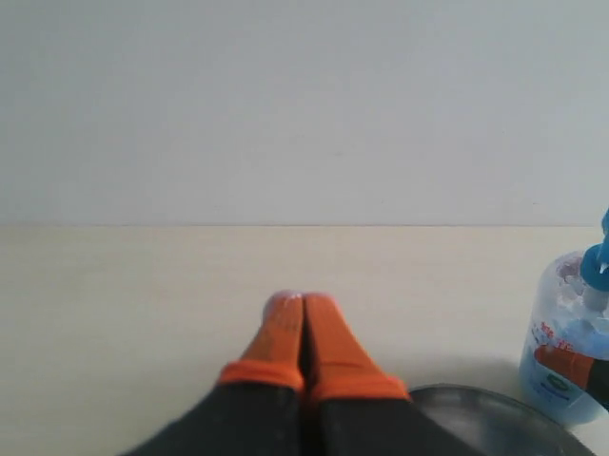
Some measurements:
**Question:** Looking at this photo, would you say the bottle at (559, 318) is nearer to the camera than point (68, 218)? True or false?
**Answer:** True.

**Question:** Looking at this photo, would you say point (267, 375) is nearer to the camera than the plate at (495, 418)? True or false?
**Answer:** True.

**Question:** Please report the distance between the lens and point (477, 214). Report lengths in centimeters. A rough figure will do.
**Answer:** Measured from the camera, point (477, 214) is 74 cm away.

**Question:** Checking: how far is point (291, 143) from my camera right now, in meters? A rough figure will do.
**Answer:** The z-distance from the camera to point (291, 143) is 0.64 m.

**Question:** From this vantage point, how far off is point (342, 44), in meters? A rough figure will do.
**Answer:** Point (342, 44) appears at a camera distance of 0.56 m.

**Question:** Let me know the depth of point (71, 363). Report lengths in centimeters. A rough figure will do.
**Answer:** The camera sees point (71, 363) at a depth of 49 cm.

